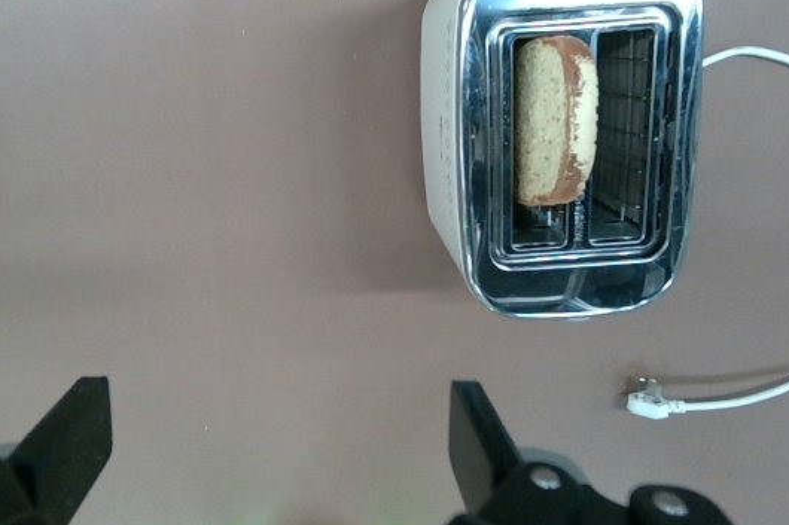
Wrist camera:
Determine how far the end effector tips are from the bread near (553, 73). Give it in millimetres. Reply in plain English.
Straight-line range from the fingertips to the bread near (553, 73): 265 mm.
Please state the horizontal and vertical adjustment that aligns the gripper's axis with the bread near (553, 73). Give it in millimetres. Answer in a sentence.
The in-plane displacement from the gripper axis to the bread near (553, 73) amounts to 150 mm to the right and 104 mm up.
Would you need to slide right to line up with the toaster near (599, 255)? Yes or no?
Yes
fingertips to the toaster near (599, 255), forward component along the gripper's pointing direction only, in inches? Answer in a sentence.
The approach depth from the fingertips to the toaster near (599, 255) is about 8.7 in.
